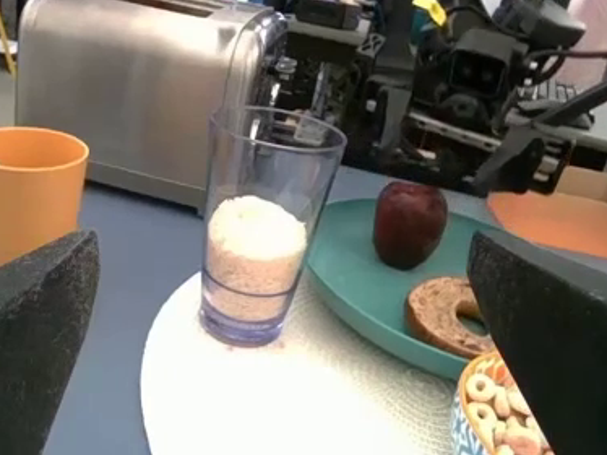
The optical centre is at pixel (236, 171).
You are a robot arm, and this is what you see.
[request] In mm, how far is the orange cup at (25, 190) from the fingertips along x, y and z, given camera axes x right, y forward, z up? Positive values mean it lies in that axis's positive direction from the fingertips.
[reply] (-146, 227, 7)
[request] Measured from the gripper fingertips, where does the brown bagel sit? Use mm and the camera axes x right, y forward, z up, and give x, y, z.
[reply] (148, 300, -82)
